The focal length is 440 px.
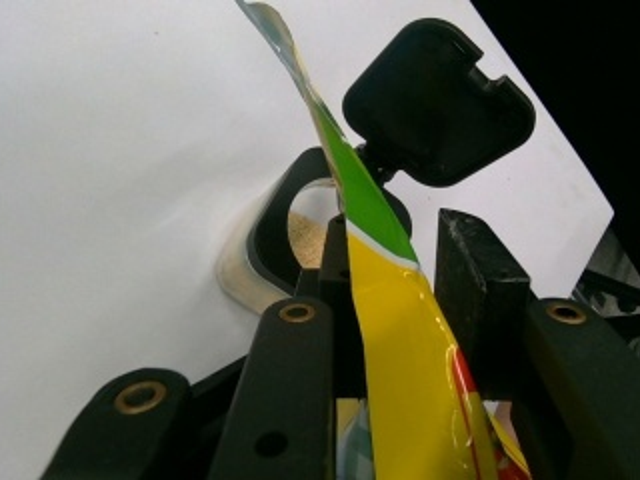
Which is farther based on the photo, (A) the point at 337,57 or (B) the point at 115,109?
(A) the point at 337,57

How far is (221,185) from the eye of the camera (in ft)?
0.92

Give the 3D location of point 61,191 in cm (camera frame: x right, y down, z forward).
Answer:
(-13.6, -2.6, 24.2)

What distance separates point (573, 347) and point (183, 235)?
0.23m

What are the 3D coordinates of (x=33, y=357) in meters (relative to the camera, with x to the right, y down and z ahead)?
(-0.137, 0.056, 0.220)

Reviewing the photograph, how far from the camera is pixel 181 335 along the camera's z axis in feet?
0.82

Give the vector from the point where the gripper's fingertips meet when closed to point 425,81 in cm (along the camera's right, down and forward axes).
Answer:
(2.5, -7.1, 7.4)

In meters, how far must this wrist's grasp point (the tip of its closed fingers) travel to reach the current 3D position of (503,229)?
0.31

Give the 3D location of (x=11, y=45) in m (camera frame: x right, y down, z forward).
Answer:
(-0.165, -0.105, 0.249)

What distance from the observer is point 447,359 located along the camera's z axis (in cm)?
7.6

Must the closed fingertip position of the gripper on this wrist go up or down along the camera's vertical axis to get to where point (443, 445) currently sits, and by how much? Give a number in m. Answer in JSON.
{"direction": "down", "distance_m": 0.030}

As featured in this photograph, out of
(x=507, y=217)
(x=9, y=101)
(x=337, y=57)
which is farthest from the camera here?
(x=507, y=217)

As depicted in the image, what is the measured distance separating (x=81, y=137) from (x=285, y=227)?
13.6 cm

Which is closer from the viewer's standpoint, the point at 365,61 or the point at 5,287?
the point at 5,287

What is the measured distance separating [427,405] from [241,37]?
305 millimetres

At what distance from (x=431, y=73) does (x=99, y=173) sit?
0.613 feet

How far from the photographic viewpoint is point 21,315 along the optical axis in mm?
222

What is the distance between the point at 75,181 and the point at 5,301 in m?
0.07

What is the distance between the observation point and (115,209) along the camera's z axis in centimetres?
25.1

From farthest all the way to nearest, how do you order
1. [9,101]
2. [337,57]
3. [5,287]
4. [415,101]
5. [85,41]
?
[337,57] → [85,41] → [9,101] → [5,287] → [415,101]

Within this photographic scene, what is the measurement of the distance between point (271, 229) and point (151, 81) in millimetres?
145

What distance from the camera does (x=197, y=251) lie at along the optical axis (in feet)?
0.87

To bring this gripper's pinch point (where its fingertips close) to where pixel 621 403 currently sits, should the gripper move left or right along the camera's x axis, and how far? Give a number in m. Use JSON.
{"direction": "right", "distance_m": 0.019}

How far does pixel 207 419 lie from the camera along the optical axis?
70 mm

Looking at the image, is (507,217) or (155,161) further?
(507,217)

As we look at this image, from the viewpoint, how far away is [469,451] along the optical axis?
6.6 cm

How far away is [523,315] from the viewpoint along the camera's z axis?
7.6 cm
